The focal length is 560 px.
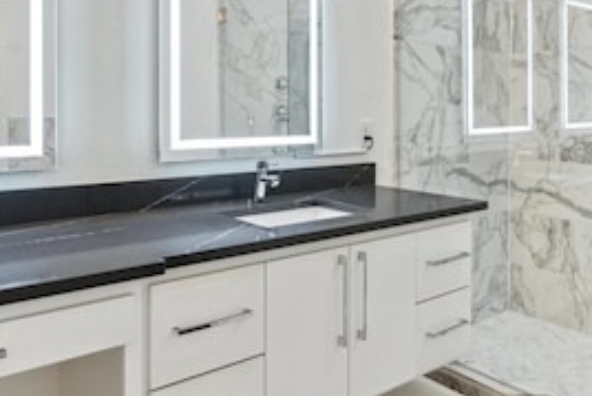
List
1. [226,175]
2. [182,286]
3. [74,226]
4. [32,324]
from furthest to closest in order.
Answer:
[226,175] > [74,226] > [182,286] > [32,324]

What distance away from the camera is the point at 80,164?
174 centimetres

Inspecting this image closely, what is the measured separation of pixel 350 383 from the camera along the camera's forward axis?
1781 mm

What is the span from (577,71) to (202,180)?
1908mm

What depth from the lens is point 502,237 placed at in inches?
120

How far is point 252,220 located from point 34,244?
69 centimetres

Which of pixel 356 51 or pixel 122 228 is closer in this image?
pixel 122 228

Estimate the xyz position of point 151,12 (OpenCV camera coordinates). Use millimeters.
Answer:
(-477, -623, 1809)

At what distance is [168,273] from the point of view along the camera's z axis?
1358mm

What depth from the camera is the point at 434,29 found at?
8.69 ft

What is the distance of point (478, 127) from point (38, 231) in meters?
2.11

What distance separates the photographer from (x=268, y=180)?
6.81 feet

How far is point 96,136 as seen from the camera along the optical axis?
5.77 feet

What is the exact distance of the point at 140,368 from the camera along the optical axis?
132cm

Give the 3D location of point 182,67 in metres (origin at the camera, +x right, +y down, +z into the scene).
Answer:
(-0.39, -0.46, 1.90)

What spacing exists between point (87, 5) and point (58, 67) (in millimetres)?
215

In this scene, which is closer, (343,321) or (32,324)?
(32,324)

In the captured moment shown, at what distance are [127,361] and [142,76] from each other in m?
0.93

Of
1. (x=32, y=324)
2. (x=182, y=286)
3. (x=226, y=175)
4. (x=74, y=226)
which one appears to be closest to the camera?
(x=32, y=324)

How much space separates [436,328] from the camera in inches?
79.4

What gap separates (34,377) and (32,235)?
44 cm

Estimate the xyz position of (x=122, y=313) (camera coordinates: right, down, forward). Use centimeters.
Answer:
(-37, 24, 127)

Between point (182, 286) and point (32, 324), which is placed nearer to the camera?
point (32, 324)
